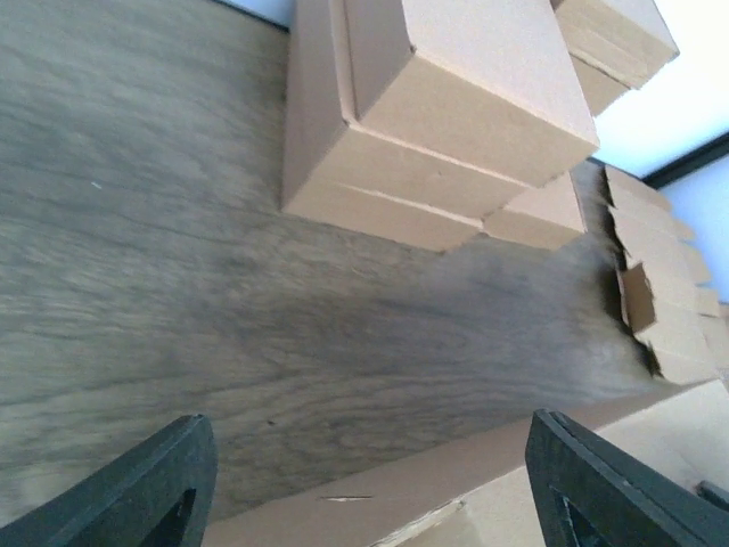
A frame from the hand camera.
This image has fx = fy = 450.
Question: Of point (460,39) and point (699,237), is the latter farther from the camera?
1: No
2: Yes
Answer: 2: Yes

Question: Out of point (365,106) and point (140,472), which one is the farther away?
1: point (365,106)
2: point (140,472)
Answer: 1: point (365,106)

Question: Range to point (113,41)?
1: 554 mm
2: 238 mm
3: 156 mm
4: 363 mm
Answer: 4: 363 mm

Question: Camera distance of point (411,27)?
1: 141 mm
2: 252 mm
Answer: 2: 252 mm

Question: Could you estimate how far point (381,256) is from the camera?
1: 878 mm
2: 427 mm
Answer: 2: 427 mm

